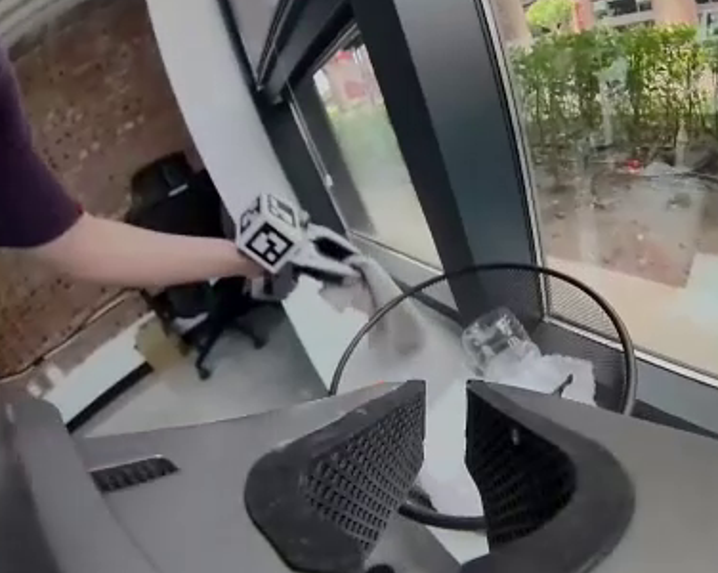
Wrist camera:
### What distance is the spot at pixel x=524, y=470 from the camera at in cm? Round it. Format: JSON
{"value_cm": 7}

### What distance is the spot at pixel x=529, y=241 from the camera at in cm? Round it. Format: JSON
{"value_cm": 30}

### What distance is the spot at pixel x=304, y=293 from the camera at in cm? Round it. Format: JSON
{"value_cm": 89}

### What distance is the spot at pixel x=424, y=84 from the camera at in cm? Round it. Format: JSON
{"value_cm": 19}

### What distance is the spot at pixel x=232, y=367 from the camera at in cm? Round it. Format: JSON
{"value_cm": 139}

### What distance is the spot at pixel x=176, y=249 from the camera at in cm? Round it. Format: JSON
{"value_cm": 36}

### How far does the camera sit from the spot at pixel x=274, y=346 in cm? Round it. Format: JSON
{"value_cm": 136}

